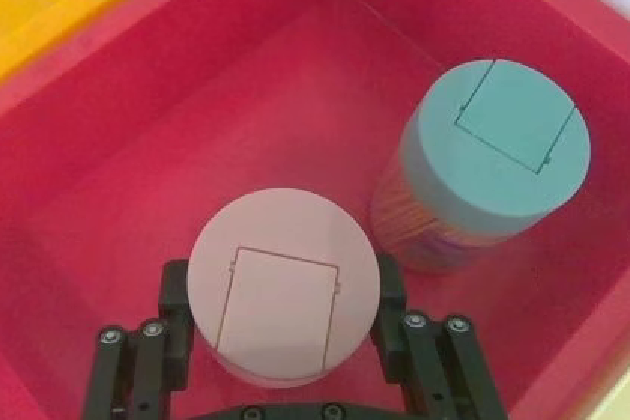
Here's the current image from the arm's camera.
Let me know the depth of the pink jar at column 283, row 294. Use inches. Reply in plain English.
The pink jar at column 283, row 294 appears at a camera distance of 6 inches.
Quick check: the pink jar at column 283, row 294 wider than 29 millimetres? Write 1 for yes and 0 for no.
1
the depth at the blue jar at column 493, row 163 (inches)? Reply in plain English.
The distance from the camera to the blue jar at column 493, row 163 is 6 inches.
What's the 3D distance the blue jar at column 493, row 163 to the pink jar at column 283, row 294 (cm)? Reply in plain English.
The pink jar at column 283, row 294 lies at a distance from the blue jar at column 493, row 163 of about 7 centimetres.
